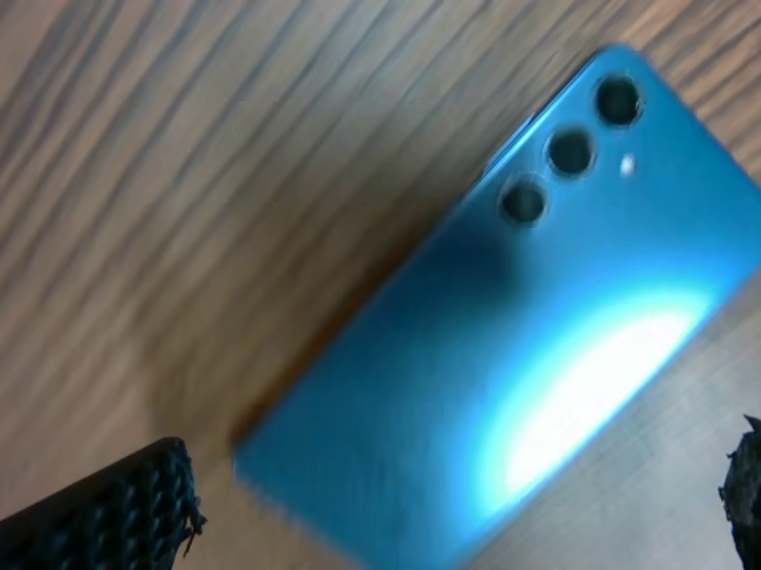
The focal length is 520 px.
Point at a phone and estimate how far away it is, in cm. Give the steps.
Pixel: (611, 230)
Opposite edges: (318, 531), (704, 130)
Span in the image = sqrt((704 - 318)^2 + (531 - 130)^2) = 557 px
Physical span ≈ 15.5 cm
Distance = focal length * physical span / span in the image = 520 * 15.5 / 557 = 14.5 cm
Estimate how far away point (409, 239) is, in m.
0.140
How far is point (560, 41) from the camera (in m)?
0.132
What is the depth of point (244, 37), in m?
0.126
